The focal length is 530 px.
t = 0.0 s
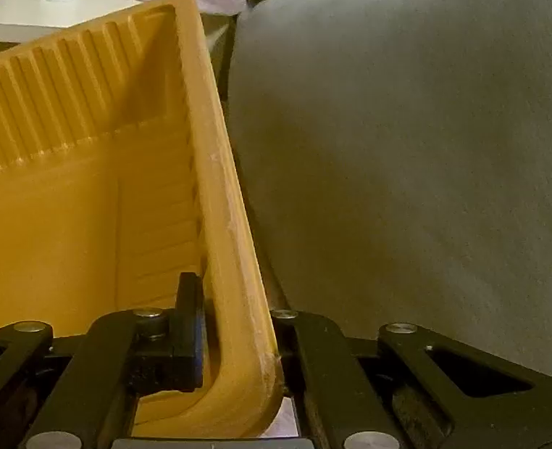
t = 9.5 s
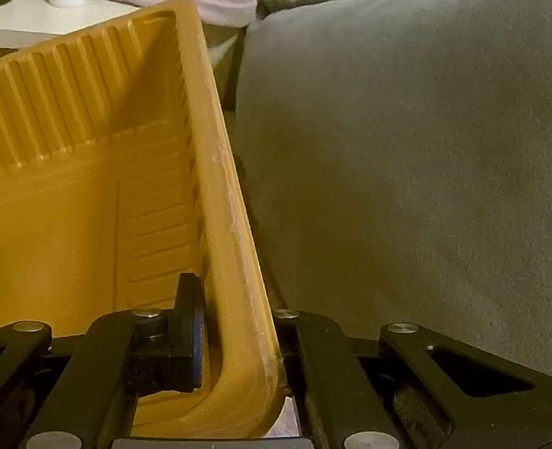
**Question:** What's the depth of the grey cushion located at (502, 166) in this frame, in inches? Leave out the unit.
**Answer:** 7.9

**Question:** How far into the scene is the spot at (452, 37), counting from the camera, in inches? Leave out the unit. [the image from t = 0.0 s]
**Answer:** 8.7

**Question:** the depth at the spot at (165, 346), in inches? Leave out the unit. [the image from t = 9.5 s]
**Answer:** 3.5

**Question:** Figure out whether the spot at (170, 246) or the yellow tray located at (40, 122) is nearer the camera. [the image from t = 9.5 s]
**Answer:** spot at (170, 246)

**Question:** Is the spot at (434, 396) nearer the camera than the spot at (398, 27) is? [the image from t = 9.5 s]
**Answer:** yes

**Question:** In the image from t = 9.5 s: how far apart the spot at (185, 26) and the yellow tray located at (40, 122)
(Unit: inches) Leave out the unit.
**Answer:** 4.9

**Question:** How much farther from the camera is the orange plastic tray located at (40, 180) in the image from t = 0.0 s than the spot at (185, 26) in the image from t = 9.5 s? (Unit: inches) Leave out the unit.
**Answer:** 1.6

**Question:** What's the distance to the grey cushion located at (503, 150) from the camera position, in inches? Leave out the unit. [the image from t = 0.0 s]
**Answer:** 7.8

